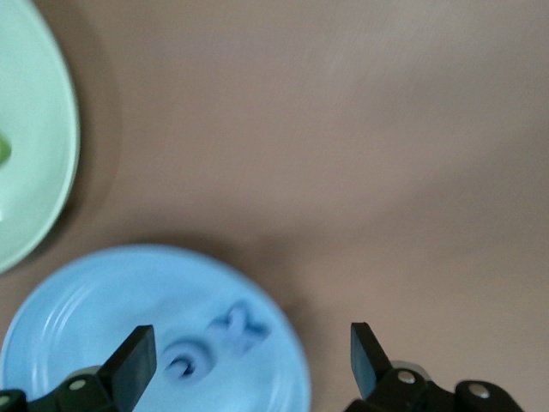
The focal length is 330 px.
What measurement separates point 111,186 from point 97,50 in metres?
0.08

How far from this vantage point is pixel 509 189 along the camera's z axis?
20.9 centimetres

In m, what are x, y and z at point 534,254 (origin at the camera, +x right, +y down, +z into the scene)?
(0.170, 0.031, 0.217)

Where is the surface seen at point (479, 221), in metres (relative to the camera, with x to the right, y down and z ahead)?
(0.131, 0.009, 0.214)

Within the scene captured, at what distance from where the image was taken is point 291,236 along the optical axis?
21.8 centimetres

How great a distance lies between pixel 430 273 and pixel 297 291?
0.09 metres

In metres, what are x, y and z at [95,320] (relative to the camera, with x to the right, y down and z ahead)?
(-0.121, 0.076, 0.221)

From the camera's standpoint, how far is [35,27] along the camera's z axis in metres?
0.19

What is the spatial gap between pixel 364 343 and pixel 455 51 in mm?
175

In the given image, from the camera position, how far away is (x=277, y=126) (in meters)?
0.20

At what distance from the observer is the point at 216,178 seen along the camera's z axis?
211mm

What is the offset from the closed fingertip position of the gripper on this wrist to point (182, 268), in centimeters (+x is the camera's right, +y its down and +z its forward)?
(-4.9, -2.1, 4.8)

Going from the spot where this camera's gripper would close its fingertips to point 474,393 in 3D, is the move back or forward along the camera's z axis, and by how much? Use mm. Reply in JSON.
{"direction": "back", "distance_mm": 70}

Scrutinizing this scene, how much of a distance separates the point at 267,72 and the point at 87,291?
179 millimetres

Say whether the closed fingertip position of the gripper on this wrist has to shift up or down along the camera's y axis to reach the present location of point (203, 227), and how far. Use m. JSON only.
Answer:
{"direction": "up", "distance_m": 0.047}

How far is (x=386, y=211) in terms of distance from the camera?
21.4cm

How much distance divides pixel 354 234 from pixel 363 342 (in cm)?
9.7

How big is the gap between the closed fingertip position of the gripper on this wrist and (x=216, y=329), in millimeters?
65

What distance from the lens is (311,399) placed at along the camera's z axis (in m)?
0.24

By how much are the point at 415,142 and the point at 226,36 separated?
5.19 inches

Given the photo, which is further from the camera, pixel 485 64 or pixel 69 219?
pixel 69 219

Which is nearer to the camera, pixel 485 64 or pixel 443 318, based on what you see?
pixel 485 64

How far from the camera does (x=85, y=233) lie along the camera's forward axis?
219 mm

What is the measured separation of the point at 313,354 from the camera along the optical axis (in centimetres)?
23.3

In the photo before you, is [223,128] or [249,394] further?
[249,394]
